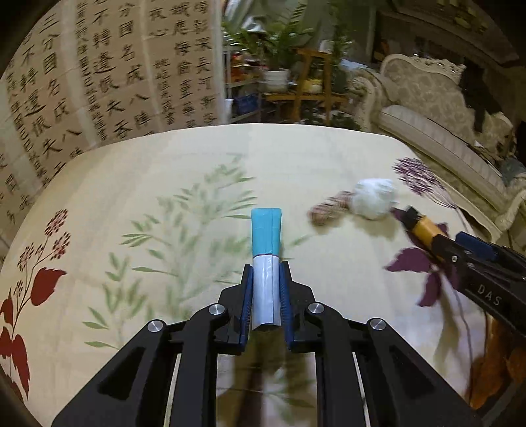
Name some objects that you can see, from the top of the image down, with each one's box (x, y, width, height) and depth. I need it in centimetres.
1. white flower pot: [263, 69, 26, 23]; 89.7 cm
2. blue basket: [235, 93, 23, 22]; 118.7 cm
3. white cotton ball: [350, 179, 47, 41]; 16.5 cm
4. brown patterned object: [308, 191, 45, 35]; 17.1 cm

